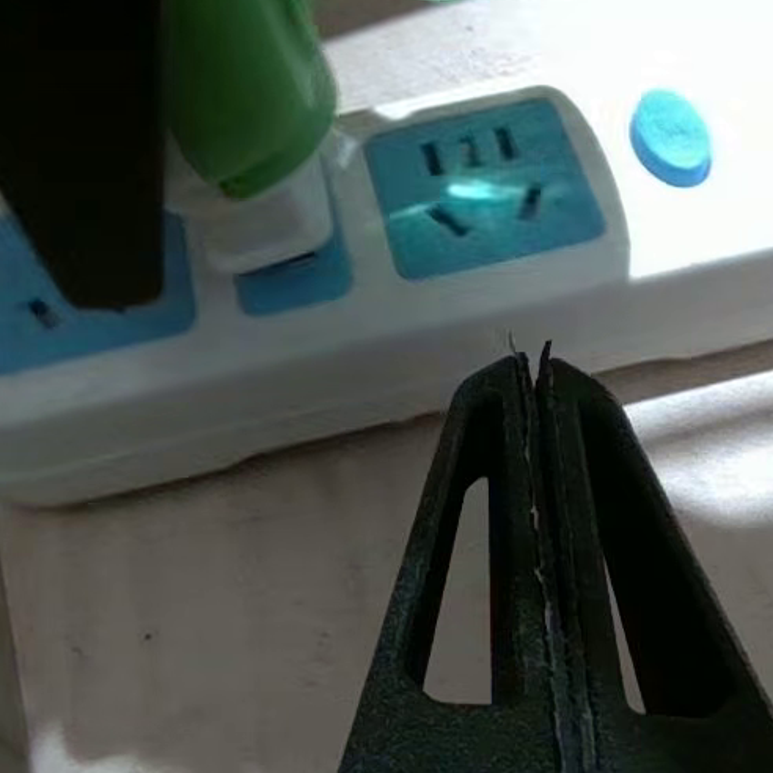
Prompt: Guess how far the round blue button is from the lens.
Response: Its depth is about 195 mm.

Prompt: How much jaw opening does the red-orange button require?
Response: I can't find the red-orange button in this picture.

